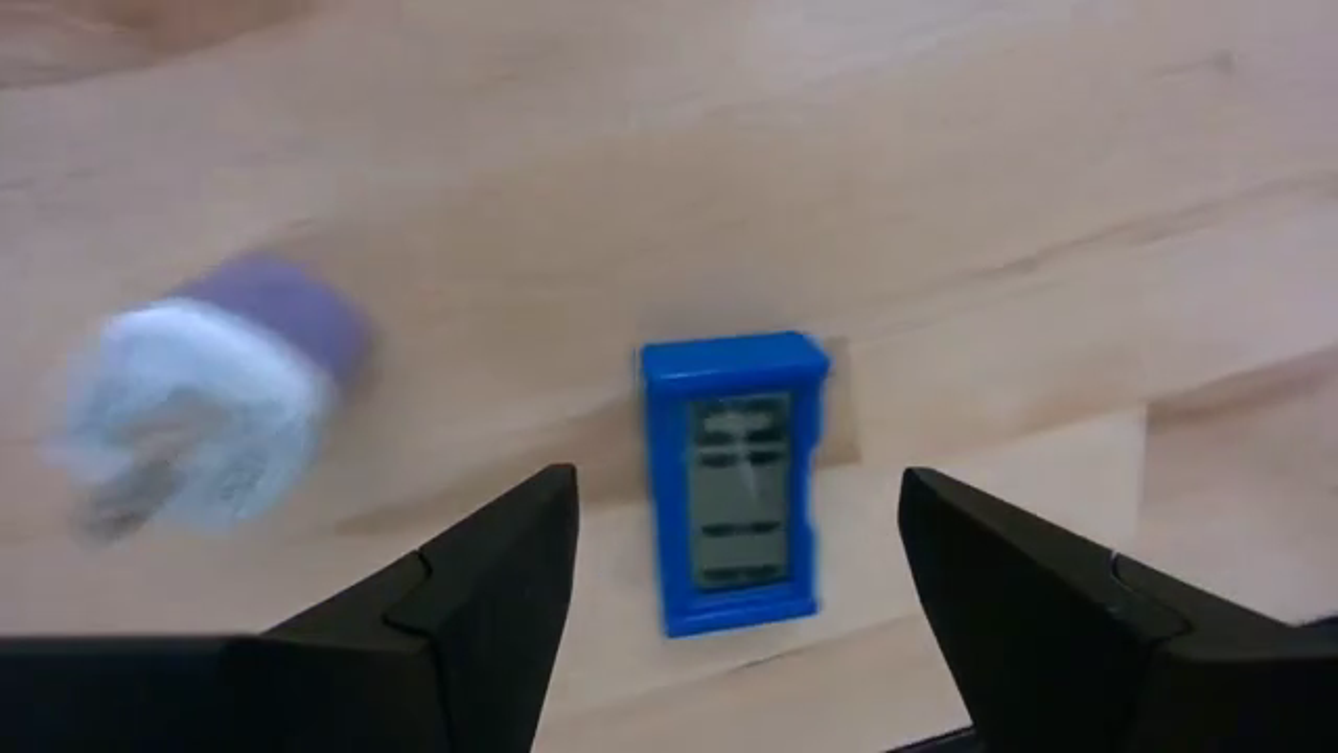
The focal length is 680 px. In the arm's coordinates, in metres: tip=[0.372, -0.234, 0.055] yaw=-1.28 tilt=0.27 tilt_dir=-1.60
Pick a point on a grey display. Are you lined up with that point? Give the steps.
Grey display: pixel (736, 425)
Spot straight below the gripper: (701, 441)
Gap right in the image ≈ 0.007 m
Gap up in the image ≈ 0.002 m
Image right, in the arm's axes = (cos(yaw), sin(yaw)) = (cos(-1.28), sin(-1.28)) = (0.287, -0.958)
Image up, in the arm's axes = (-sin(yaw), cos(yaw)) = (0.958, 0.287)
Move = gap right × image right + gap up × image up = 0.007 × (0.287, -0.958) + 0.002 × (0.958, 0.287) = (0.004, -0.006) m
Goal = tip + move = (0.372, -0.234) + (0.004, -0.006) = (0.376, -0.240) m
Distance to move = √(0.004² + (-0.006)²) = 0.007 m
Lined up (within 0.02 m)? 0.007 < 0.02, so yes
